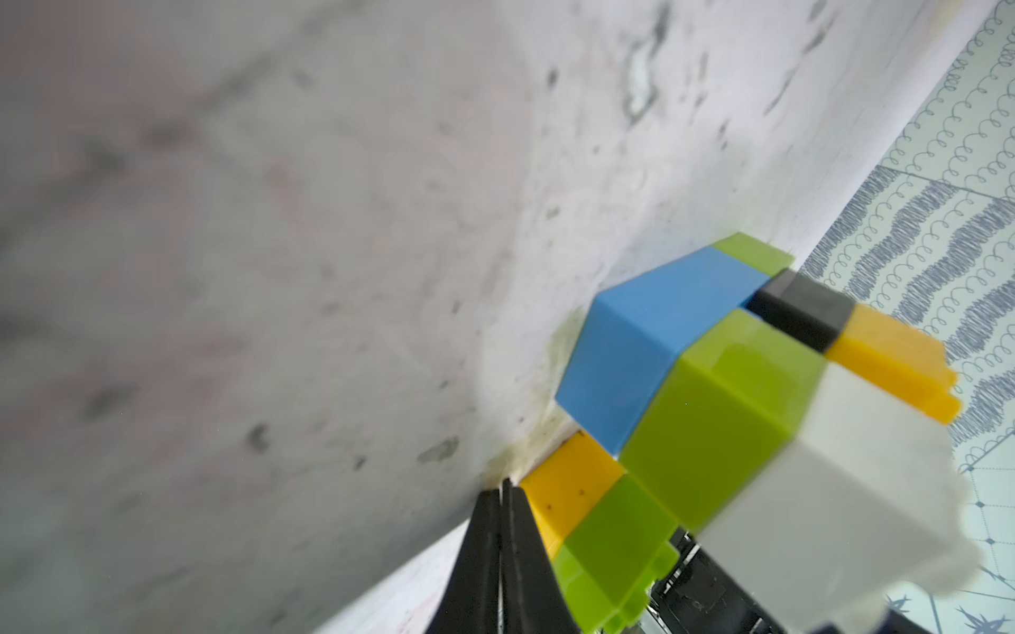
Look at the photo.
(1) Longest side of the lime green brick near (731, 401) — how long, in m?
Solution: Roughly 0.044m
